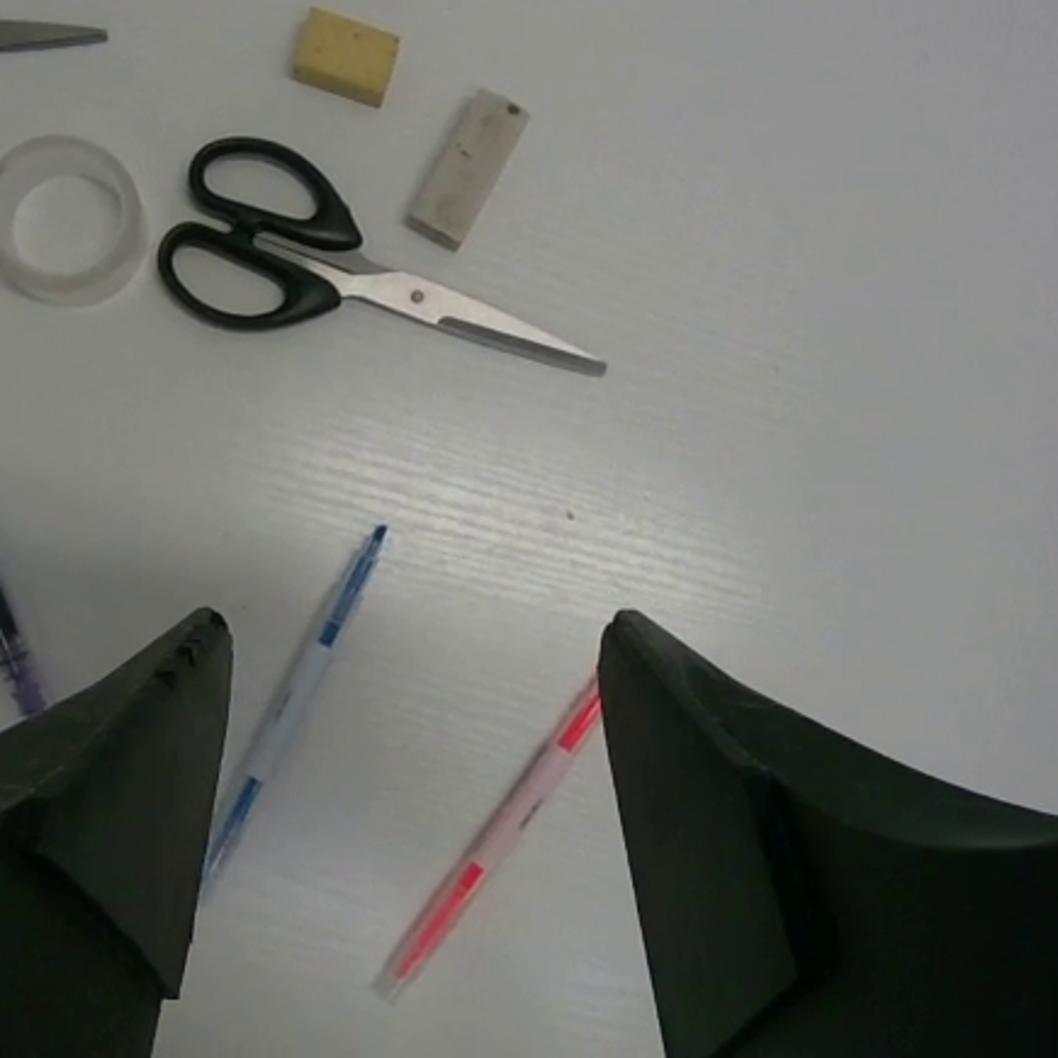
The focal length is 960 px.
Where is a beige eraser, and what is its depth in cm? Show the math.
Position in the image: (346, 59)
Edge pixels: (297, 41), (389, 72)
Apparent size = √((389 − 297)² + (72 − 41)²) = 97 px
Real size ≈ 3.2 cm
Depth = focal length × real size / apparent size = 960 × 3.2 / 97 = 31.7 cm
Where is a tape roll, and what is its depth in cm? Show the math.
Position in the image: (54, 156)
Edge pixels: (62, 137), (62, 305)
Apparent size = 305 − 137 = 168 px
Real size ≈ 5.4 cm
Depth = focal length × real size / apparent size = 960 × 5.4 / 168 = 30.9 cm
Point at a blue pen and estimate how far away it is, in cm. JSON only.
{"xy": [302, 682], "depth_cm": 31.6}
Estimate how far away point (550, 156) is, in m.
0.343
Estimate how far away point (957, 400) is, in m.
0.360
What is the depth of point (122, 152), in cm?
32.1
